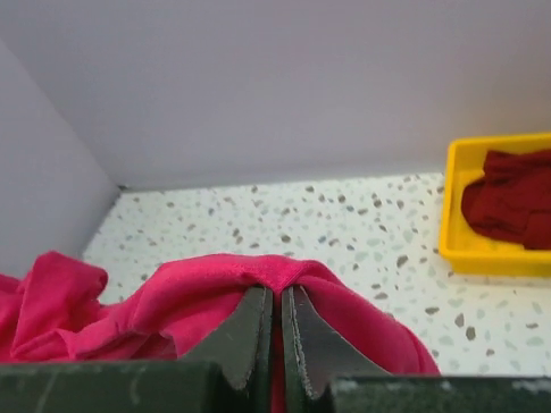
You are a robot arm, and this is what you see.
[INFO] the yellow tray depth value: 26 inches.
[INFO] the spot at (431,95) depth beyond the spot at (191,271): 23 inches.
